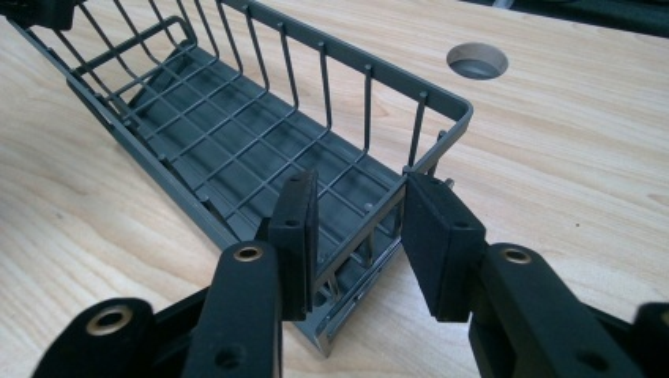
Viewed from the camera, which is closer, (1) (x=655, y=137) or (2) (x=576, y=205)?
(2) (x=576, y=205)

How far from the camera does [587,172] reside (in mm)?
221

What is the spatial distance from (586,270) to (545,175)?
64 mm

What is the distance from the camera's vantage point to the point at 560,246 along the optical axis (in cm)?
19.6

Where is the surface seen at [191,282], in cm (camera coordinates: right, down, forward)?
(-8.3, 5.5, 20.1)

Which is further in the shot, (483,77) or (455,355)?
(483,77)

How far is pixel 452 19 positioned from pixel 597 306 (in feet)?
0.88

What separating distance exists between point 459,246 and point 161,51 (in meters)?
0.36

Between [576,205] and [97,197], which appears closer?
[576,205]

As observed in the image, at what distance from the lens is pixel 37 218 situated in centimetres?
23.6

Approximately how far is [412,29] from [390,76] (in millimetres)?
192

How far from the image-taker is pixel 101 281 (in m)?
0.21

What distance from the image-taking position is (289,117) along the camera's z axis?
9.22 inches

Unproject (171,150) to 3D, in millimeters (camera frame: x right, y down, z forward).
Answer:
(-113, -27, 237)

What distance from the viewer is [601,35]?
11.57 inches

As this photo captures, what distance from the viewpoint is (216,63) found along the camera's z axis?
0.27m

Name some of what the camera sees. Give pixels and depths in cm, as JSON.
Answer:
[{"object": "basket", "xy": [235, 134], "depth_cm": 23.8}]

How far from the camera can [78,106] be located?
0.976 feet
